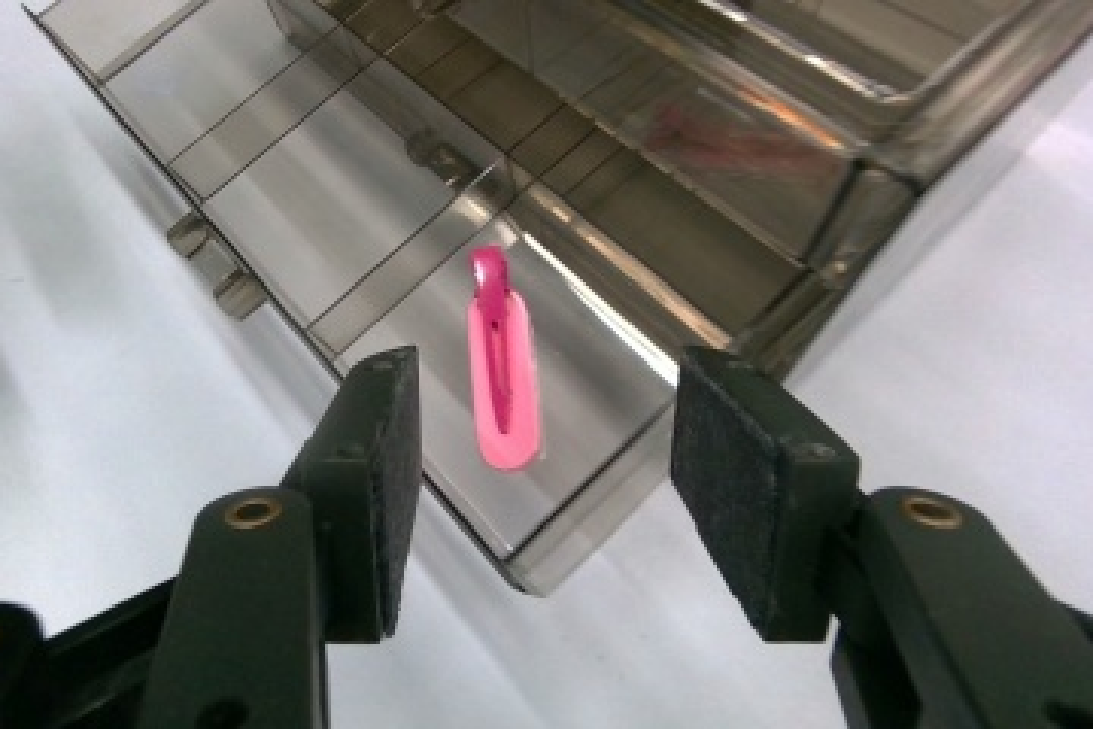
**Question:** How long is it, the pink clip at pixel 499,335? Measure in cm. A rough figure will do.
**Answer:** 5 centimetres

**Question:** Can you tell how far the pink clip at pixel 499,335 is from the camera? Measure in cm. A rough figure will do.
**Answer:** 15 centimetres

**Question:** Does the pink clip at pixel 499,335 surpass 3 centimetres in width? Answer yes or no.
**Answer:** no

